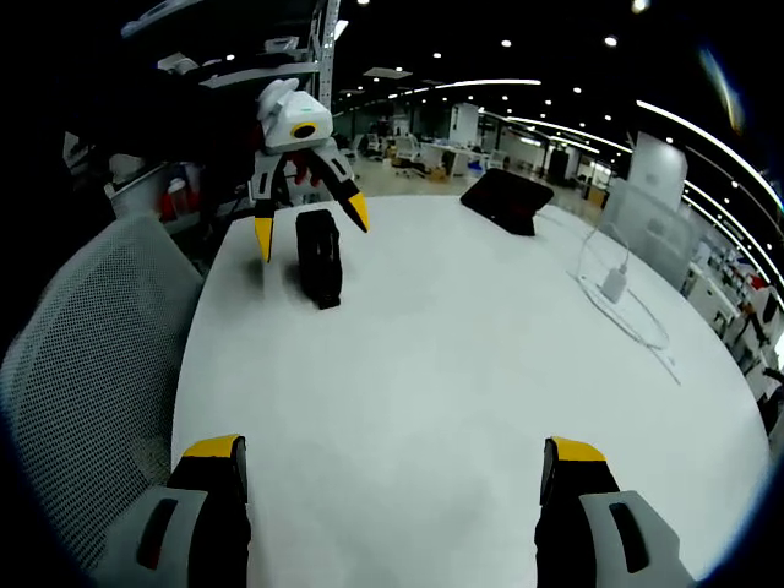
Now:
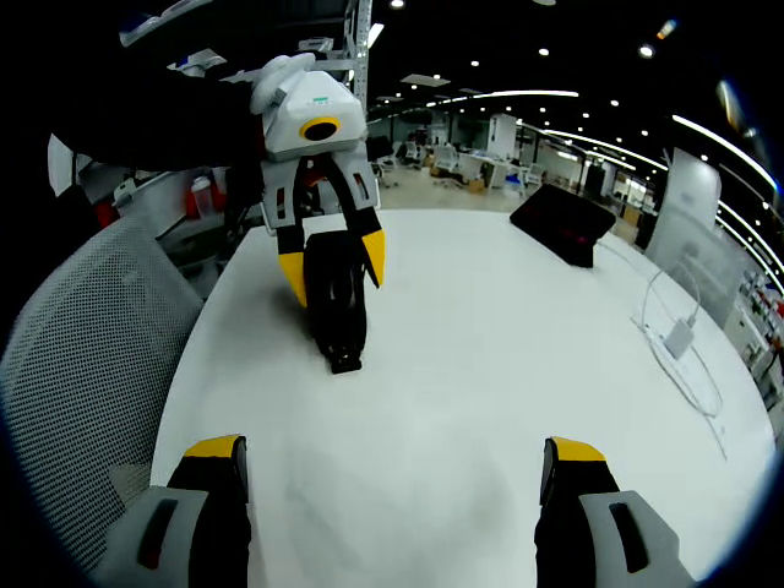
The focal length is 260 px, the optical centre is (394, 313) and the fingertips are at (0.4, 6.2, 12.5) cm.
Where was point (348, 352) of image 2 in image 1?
[330, 293]
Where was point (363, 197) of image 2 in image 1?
[341, 174]
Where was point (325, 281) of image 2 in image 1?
[313, 242]
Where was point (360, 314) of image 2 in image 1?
[338, 265]
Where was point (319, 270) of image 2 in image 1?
[306, 234]
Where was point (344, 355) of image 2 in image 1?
[327, 295]
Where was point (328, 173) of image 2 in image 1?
[309, 161]
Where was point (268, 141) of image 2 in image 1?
[268, 139]
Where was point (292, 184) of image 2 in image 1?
[273, 171]
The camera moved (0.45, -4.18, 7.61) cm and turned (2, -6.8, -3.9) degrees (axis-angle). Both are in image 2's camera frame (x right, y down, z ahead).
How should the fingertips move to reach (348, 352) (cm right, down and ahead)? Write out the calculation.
Same point in image 1: (330, 293)
Lens distortion: small
Without the rotation = (330, 293) rotated by (-2, 6.8, 3.9) degrees = (363, 299)
Disparity in y = 299 − 352 = -53 px
Pixels from centre = 299 − 313 = -14 px
Depth = (focal length × move down − pixels from centre × move ahead) ÷ disparity = (260 × (-4.18) − (-14) × 7.61) ÷ (-53) = (-1086.8 − (-106.54)) ÷ (-53) = -980.26 ÷ (-53) = 18.5 cm
Right of the camera = (x − centre x) × depth ÷ focal length = (348 − 394) × 18.5 ÷ 260 = -3.3 cm
Down from the camera = (y − centre y) × depth ÷ focal length = (352 − 313) × 18.5 ÷ 260 = 2.8 cm
Offset = (right, down, depth) − fingertips = (-3.3, 2.8, 18.5) − (0.4, 6.2, 12.5) = (-3.7, -3.4, 6.0) cm
If I closed now, would that point be between the fingertips? no
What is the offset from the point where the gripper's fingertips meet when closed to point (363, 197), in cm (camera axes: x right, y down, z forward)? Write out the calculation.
Same point in image 1: (341, 174)
Lens distortion: too large to triangulate
Estimated depth ≈ 20.0 cm
Right of the camera ≈ -2.6 cm
Down from the camera ≈ -9.6 cm
Offset = (right, down, depth) − fingertips = (-2.6, -9.6, 20.0) − (0.4, 6.2, 12.5) = (-3.0, -15.8, 7.5) cm
If I closed now, would that point be between the fingertips? no
